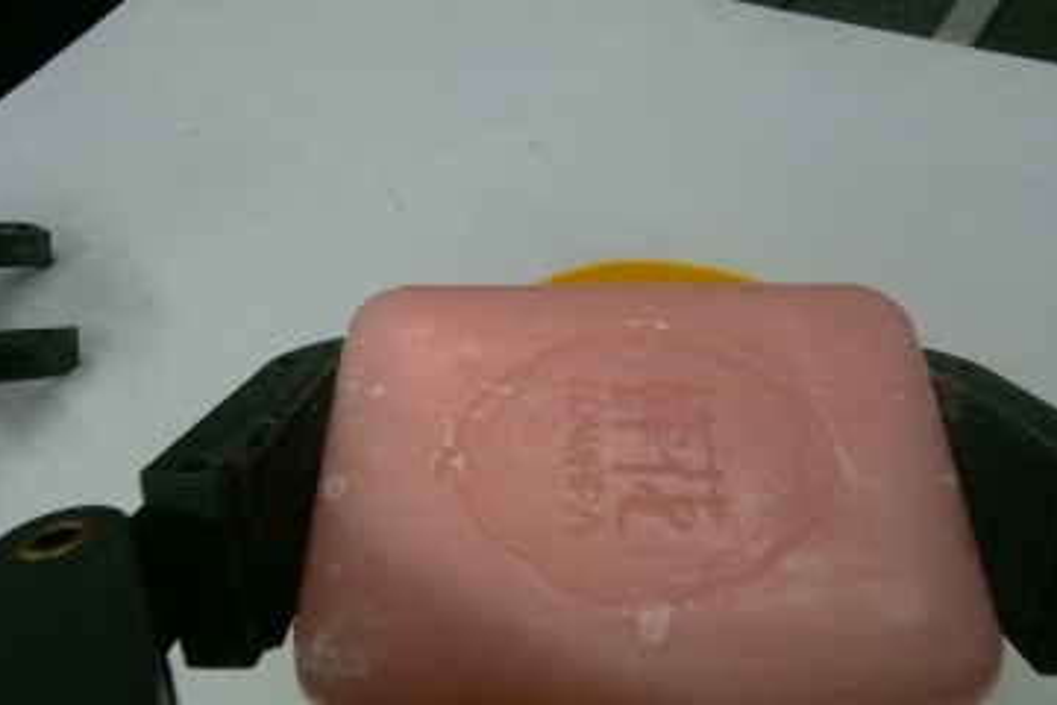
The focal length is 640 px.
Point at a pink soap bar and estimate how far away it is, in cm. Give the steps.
Pixel: (638, 512)
Endpoints: (318, 494), (958, 494)
Size in pixels = 958 − 318 = 640 px
Actual size ≈ 7.2 cm
Depth = focal length × actual size ÷ size in pixels = 640 × 7.2 ÷ 640 = 7.2 cm
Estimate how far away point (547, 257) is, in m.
0.269
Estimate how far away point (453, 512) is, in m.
0.069
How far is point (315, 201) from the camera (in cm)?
31.5
